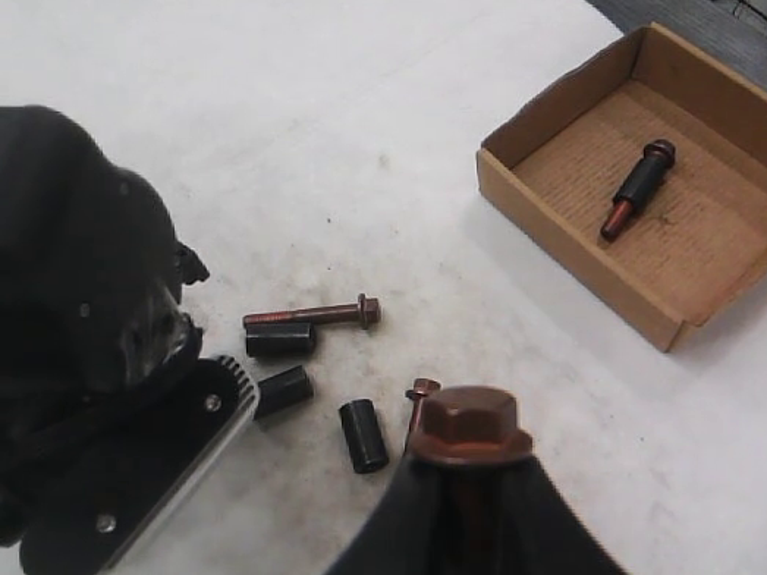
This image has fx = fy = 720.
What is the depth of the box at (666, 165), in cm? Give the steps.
Actual size ≈ 15.9 cm
Edges: (573, 274), (743, 77)
Apparent size = √((743 − 573)² + (274 − 77)²) = 260 px
Distance from the camera = focal length × actual size / apparent size = 720 × 15.9 / 260 = 44.0 cm
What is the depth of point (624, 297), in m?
0.389
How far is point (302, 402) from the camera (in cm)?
38.1
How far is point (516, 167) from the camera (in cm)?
45.2
